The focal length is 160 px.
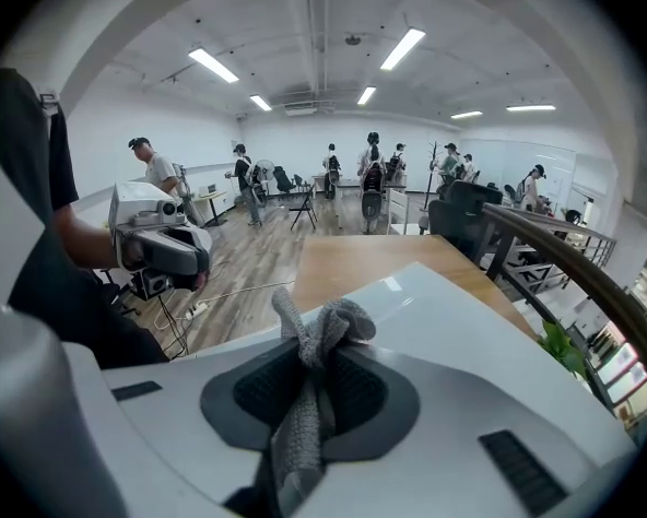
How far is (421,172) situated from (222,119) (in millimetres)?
6540

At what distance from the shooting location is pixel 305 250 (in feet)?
2.567

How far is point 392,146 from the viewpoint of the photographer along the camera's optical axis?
15.234 ft

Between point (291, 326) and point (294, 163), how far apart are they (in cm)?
606.0

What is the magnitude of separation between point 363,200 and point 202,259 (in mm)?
2551

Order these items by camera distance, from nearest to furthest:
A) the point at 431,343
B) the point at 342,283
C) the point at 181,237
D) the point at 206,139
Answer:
1. the point at 431,343
2. the point at 181,237
3. the point at 342,283
4. the point at 206,139

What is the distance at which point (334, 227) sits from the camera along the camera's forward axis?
121.82 inches

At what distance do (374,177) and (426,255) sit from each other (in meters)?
1.955

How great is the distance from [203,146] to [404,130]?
235.09 inches

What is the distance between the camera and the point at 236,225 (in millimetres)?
3505

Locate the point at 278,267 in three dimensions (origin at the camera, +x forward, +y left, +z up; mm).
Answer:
(2064, 579, -106)

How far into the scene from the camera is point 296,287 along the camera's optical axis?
56.7 centimetres

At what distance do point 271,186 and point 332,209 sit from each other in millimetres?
2716

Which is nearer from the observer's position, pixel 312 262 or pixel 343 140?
pixel 312 262

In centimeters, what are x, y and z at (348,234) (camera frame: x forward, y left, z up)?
(284.7, -42.8, 42.7)

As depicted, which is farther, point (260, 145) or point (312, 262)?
point (260, 145)

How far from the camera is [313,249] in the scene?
783mm

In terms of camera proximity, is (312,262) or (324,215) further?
(324,215)

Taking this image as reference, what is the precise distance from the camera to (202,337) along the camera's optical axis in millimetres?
1170

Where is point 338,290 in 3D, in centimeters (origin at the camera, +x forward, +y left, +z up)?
(55.0, -5.0, -10.5)

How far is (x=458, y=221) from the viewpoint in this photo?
2.704 feet

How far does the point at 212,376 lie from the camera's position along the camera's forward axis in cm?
5.2

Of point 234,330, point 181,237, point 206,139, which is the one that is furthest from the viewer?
point 206,139
